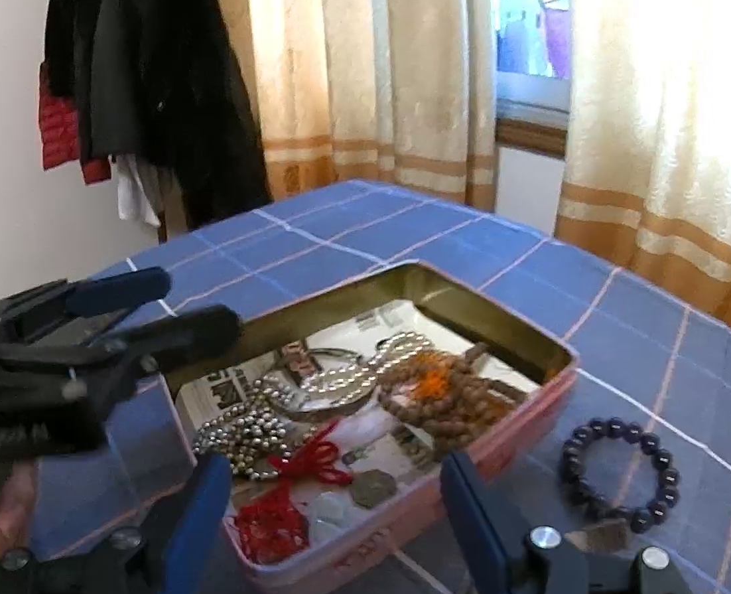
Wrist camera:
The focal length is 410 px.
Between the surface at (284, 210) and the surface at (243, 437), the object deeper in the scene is the surface at (284, 210).
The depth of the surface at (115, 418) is 22.3 cm.
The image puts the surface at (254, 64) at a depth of 101.1 cm.
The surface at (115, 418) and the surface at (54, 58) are 113.1 cm apart.
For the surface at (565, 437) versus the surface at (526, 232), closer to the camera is the surface at (565, 437).
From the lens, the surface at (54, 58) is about 72.4 cm away.
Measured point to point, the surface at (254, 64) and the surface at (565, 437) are 118.4 cm apart.
